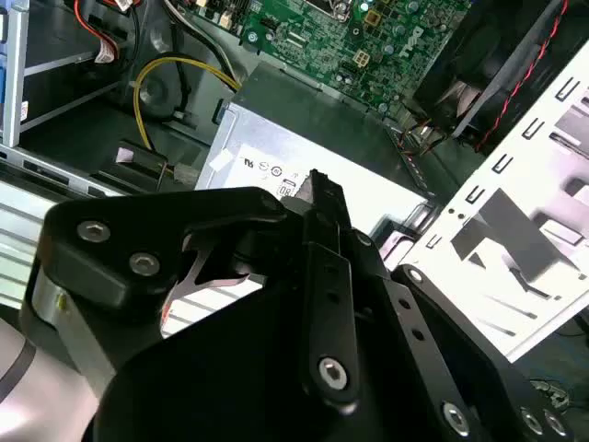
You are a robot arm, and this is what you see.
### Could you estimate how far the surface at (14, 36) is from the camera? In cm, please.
Somewhere near 18 cm.

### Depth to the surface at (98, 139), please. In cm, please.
I'd estimate 29 cm.

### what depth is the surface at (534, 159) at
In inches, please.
It's about 14 in away.

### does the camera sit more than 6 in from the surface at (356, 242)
no

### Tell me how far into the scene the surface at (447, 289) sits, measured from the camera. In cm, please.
The camera is 47 cm from the surface at (447, 289).

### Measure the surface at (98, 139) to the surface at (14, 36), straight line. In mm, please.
It comes to 119 mm.

